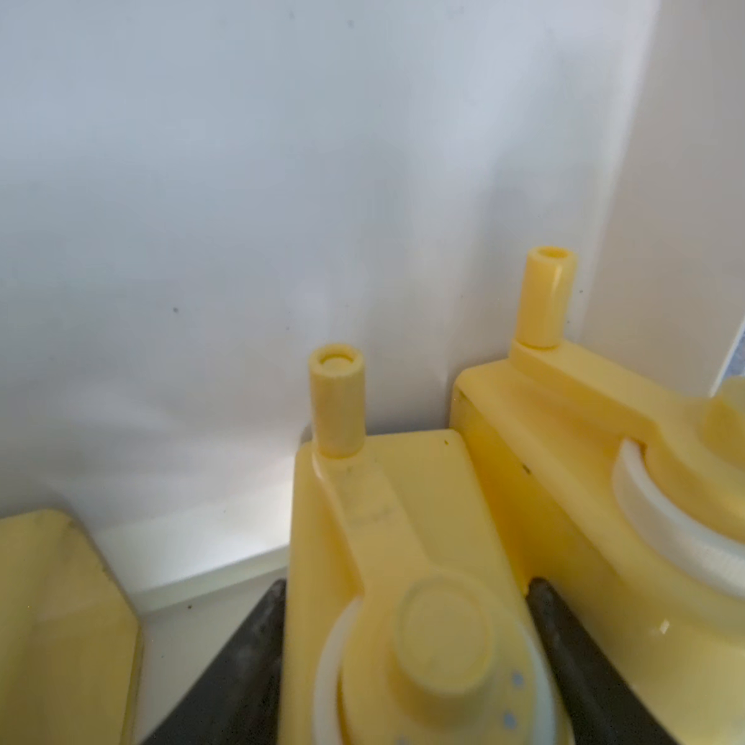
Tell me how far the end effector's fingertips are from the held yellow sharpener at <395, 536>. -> 1.1in.
